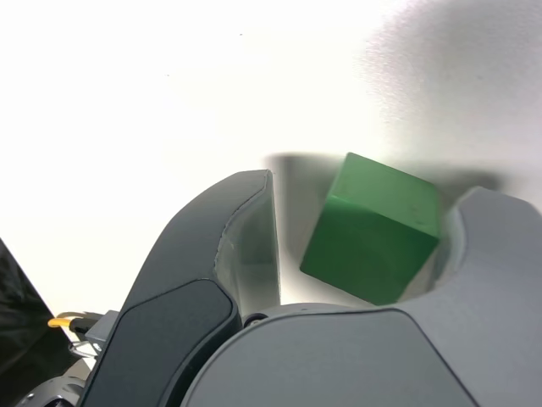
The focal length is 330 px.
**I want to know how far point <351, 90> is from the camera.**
13.3 cm

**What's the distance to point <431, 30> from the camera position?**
11.3 cm

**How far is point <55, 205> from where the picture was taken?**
25.5 cm

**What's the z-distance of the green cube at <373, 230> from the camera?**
10.8 cm

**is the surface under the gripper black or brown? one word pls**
White

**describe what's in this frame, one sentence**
A dark grey two-fingered gripper is open around a green cube on a white surface, with a bit of wiring and something dark at the lower left.

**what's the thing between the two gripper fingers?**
A green cube

